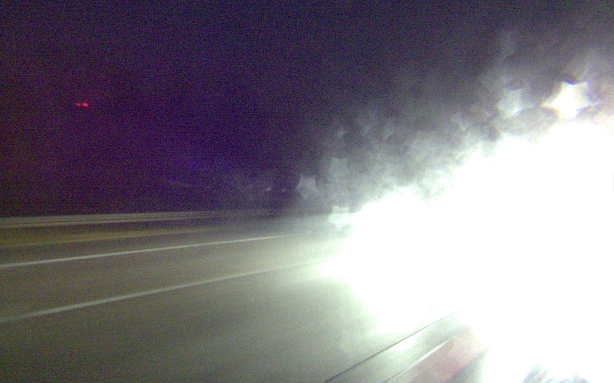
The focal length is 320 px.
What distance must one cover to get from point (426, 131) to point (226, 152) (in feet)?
123

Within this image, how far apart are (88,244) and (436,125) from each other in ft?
134

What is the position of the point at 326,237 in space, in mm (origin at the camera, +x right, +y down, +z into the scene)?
(804, 1604, 10612)

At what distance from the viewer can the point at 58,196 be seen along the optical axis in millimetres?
14660

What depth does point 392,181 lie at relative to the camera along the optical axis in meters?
29.4

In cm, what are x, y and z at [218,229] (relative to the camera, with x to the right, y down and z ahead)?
(-340, 165, 1286)

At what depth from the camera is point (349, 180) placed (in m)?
30.7

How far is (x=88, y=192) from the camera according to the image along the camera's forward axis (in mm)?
15817

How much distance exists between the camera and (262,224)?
14.2 metres

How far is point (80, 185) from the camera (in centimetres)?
1575

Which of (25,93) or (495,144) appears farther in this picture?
(495,144)

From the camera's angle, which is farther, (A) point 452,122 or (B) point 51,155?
(A) point 452,122

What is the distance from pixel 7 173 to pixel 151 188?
6.09 meters

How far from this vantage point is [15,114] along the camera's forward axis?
1473 centimetres

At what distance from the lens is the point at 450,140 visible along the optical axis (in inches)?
1591

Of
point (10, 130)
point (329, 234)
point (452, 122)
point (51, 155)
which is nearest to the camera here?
point (329, 234)

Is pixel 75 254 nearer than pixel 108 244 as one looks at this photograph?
Yes

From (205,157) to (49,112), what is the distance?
27.0 ft

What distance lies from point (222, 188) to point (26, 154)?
9.92 meters

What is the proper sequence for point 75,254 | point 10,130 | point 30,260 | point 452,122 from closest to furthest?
point 30,260, point 75,254, point 10,130, point 452,122

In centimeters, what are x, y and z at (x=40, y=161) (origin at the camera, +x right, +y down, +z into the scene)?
(-1325, -127, 1603)

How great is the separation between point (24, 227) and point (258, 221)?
868 cm

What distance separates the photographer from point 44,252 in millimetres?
7741
